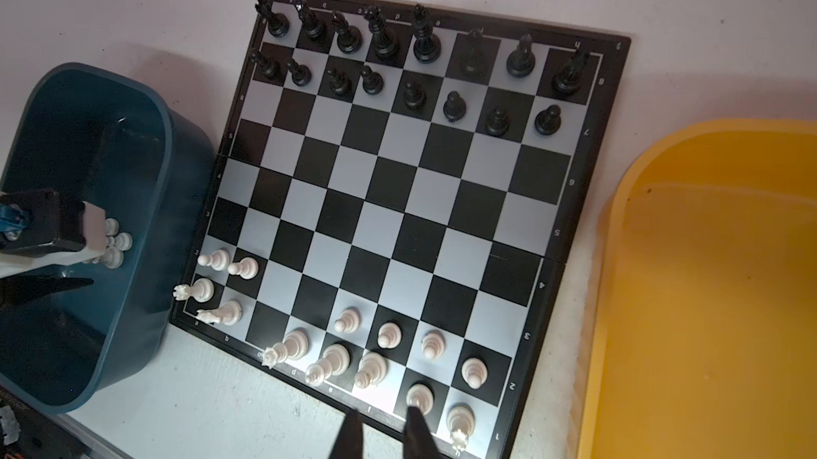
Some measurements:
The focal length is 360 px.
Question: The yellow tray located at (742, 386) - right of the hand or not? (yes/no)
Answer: yes

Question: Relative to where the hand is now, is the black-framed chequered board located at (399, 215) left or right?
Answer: right

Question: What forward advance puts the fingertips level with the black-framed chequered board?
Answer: 17.2 centimetres

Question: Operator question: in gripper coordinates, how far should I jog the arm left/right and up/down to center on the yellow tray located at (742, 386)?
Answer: right by 21.6 centimetres and down by 8.6 centimetres

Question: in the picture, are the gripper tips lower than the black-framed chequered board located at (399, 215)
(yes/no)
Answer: yes

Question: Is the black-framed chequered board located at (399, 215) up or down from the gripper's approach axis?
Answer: down

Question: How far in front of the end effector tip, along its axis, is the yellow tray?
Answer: 8.3 centimetres

